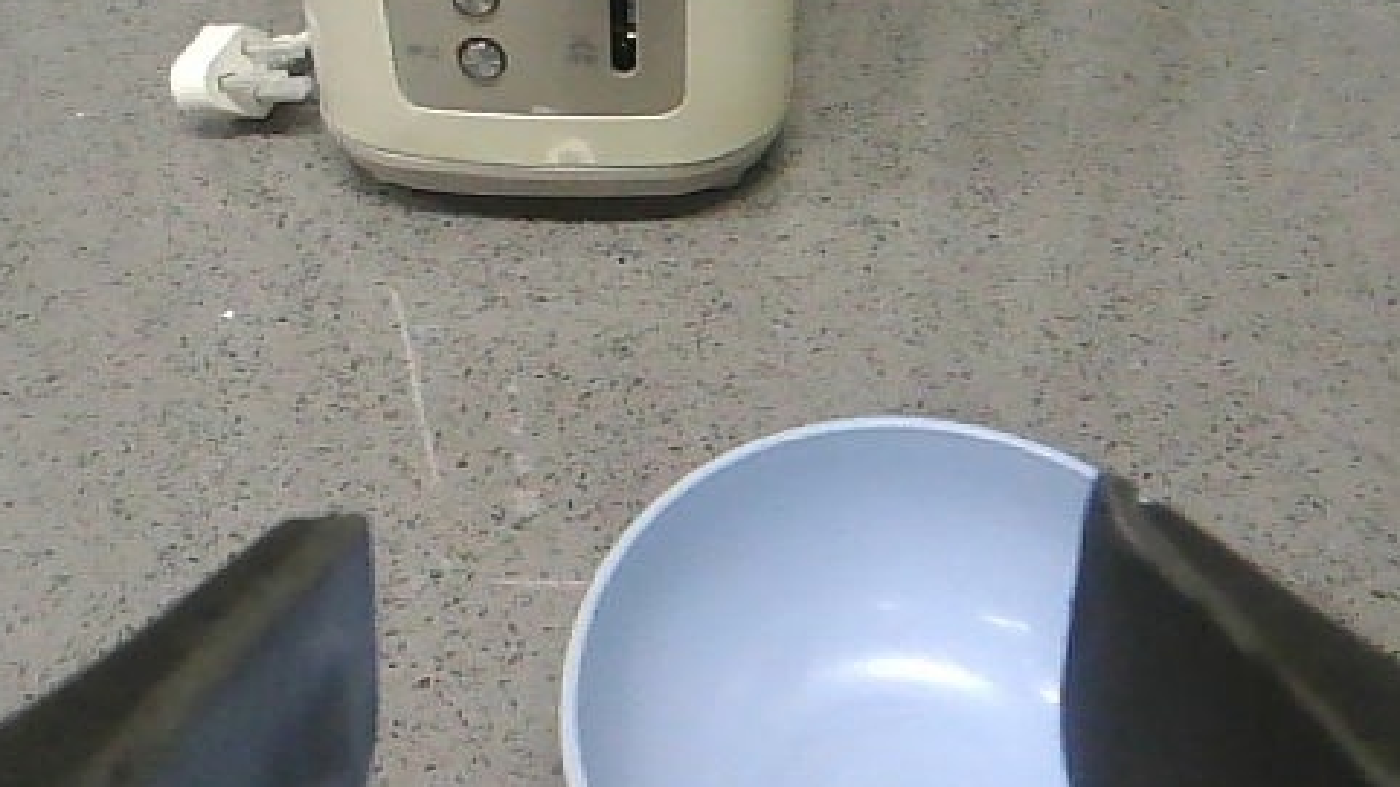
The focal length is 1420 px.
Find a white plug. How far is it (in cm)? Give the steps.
Pixel: (233, 74)
Endpoints: (241, 24), (241, 117)
Apparent size = 117 - 24 = 93 px
Physical size ≈ 3.1 cm
Depth = focal length · physical size / apparent size = 1420 · 3.1 / 93 = 47.3 cm
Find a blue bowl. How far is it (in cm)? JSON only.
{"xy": [814, 710], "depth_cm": 30.8}
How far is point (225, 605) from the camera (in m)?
0.092
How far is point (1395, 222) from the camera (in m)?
0.458
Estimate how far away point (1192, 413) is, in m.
0.391
